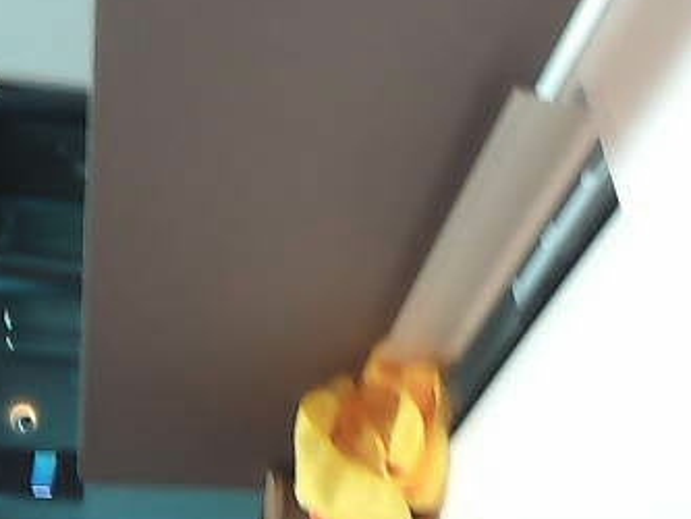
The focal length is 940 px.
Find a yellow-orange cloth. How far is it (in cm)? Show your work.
Location: (374, 436)
Edges: (297, 476), (445, 476)
Size in the image = 445 − 297 = 148 px
True size ≈ 14.0 cm
Depth = focal length × true size ÷ size in the image = 940 × 14.0 ÷ 148 = 88.9 cm
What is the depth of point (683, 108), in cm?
54.1
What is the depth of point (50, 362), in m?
5.49
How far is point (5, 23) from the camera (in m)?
2.29
